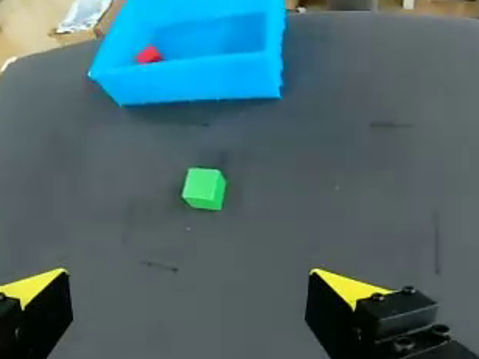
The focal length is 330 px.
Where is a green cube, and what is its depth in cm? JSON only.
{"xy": [206, 185], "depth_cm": 29.7}
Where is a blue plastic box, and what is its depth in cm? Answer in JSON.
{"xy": [215, 27], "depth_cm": 43.8}
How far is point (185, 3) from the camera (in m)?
0.432
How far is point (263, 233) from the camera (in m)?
0.286
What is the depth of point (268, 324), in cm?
24.6
